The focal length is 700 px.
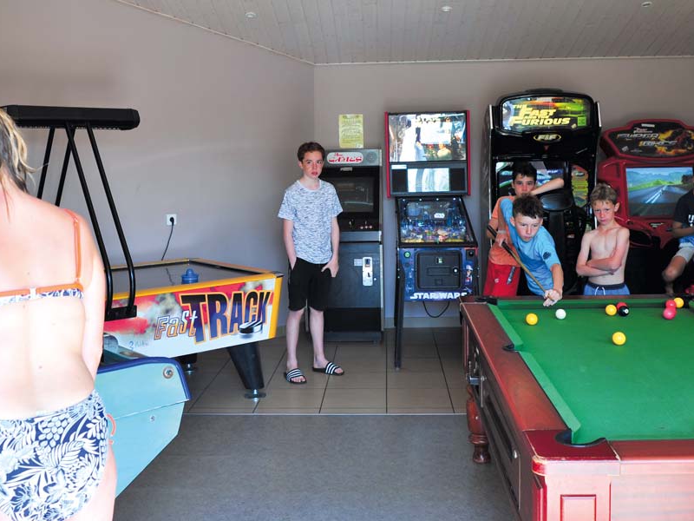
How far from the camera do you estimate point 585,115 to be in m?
4.75

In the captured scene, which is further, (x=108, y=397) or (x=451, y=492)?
(x=451, y=492)

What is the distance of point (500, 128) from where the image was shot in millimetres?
4751

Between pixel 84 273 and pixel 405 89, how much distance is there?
457cm

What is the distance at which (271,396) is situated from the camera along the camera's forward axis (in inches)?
152

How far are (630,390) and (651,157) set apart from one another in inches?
139

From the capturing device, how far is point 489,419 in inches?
87.5

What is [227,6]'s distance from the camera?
455cm

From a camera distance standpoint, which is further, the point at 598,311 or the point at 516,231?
the point at 516,231

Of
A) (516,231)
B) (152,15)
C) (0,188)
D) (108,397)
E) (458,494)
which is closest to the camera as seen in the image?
(0,188)

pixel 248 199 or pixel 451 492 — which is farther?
pixel 248 199

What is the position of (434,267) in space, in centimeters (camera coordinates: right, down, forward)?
(57, 5, 453)

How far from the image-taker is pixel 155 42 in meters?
4.56

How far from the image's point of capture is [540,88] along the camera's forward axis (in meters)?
5.36

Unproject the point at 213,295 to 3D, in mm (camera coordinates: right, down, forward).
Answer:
(-643, 169, 3373)

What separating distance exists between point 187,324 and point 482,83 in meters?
3.40

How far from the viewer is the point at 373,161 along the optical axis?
5.13m

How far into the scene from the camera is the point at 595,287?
350 centimetres

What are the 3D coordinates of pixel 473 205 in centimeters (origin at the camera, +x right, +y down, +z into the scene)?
(102, -45, 565)

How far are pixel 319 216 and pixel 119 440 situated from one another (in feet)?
7.46

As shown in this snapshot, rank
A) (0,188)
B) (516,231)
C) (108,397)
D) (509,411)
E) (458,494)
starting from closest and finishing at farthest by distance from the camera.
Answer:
(0,188), (509,411), (108,397), (458,494), (516,231)

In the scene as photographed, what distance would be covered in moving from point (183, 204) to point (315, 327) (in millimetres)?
1314

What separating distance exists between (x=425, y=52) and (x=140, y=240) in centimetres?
259
